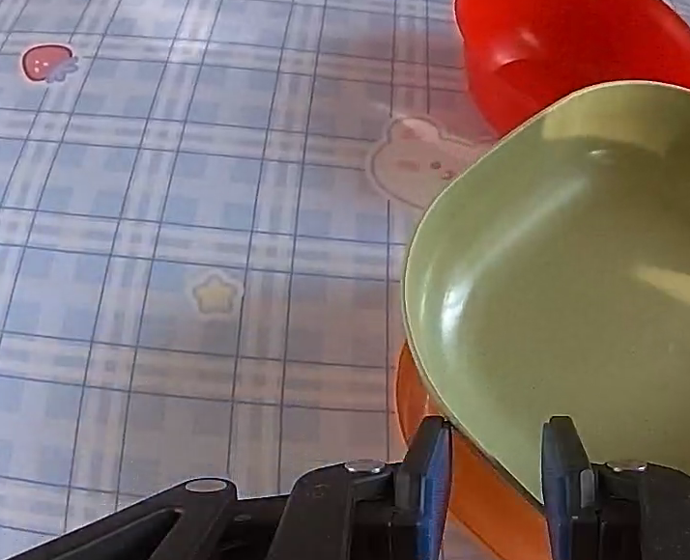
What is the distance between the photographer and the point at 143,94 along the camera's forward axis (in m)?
0.304

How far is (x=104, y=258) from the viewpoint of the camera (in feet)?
0.857

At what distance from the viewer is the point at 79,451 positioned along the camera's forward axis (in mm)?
224

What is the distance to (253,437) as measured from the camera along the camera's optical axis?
0.766 ft

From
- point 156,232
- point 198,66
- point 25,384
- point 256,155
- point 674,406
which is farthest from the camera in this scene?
point 198,66

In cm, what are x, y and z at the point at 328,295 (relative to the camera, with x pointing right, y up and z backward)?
(-0.6, -0.6, -26.3)

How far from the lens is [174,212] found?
0.898 ft

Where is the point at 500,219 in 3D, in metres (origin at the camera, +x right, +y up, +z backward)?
(0.042, 0.017, -0.194)

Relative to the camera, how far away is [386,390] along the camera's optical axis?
0.808 feet

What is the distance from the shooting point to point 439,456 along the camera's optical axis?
0.120 metres

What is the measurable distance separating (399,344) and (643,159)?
10.5cm

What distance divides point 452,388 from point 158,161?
17.1cm

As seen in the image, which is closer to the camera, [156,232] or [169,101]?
[156,232]

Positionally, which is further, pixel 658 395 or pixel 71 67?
pixel 71 67

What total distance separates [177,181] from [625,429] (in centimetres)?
19.2

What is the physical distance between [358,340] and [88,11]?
218 mm

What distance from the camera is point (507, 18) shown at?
314mm

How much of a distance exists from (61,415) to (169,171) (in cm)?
10.7

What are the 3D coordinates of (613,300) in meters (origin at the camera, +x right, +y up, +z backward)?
(0.075, -0.006, -0.194)

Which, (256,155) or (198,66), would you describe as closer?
(256,155)

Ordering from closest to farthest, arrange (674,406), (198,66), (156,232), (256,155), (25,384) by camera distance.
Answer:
(674,406) < (25,384) < (156,232) < (256,155) < (198,66)

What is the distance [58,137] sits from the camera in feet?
0.941

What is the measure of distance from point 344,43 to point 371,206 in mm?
96
